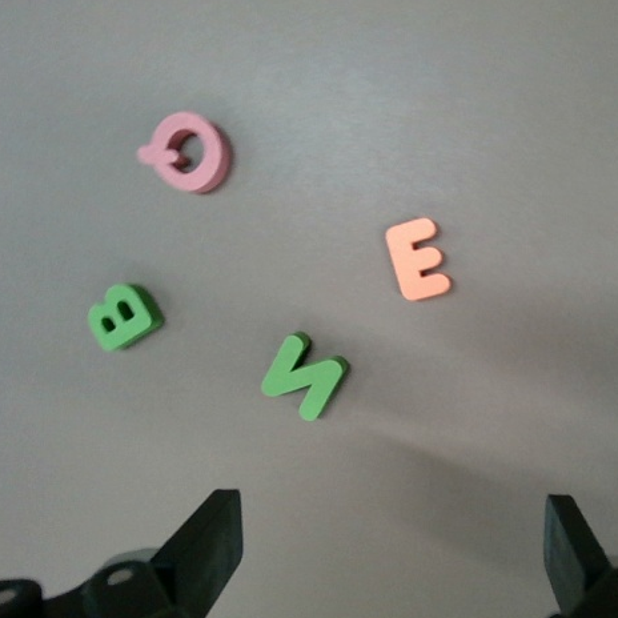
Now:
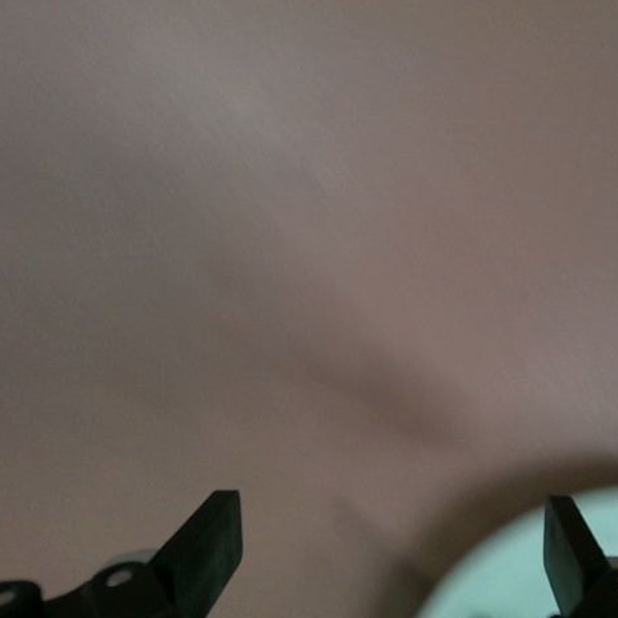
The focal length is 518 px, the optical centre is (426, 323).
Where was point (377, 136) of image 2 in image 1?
out of view
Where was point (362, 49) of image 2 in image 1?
out of view
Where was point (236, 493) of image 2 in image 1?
on the gripper
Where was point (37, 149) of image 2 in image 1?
out of view
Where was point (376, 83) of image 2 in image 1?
out of view
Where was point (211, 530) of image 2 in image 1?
on the gripper
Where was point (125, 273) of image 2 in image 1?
out of view
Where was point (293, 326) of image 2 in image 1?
out of view
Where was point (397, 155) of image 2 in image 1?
out of view
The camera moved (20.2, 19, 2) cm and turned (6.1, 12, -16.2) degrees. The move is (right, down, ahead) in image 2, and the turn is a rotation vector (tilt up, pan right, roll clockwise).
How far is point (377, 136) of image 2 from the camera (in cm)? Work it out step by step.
In image 1: out of view, so can't triangulate
Estimated depth ~ 21.0 cm
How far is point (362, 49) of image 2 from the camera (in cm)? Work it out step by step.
In image 1: out of view, so can't triangulate
Estimated depth ~ 20.9 cm
